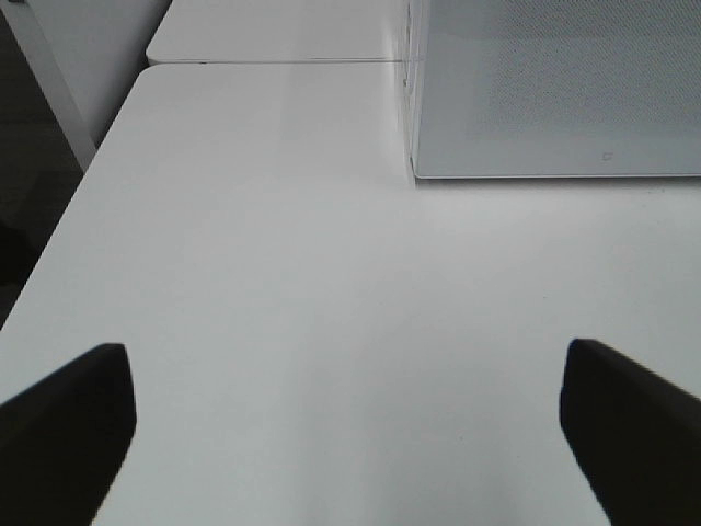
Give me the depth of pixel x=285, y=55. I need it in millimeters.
Approximately 722 millimeters.

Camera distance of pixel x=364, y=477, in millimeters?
Somewhere near 351 millimeters.

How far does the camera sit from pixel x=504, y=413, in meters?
I'd estimate 0.38 meters.

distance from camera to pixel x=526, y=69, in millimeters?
It's about 425 millimeters away.

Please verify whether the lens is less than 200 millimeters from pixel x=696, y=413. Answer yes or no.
Yes

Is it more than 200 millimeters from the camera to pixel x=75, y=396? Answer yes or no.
No

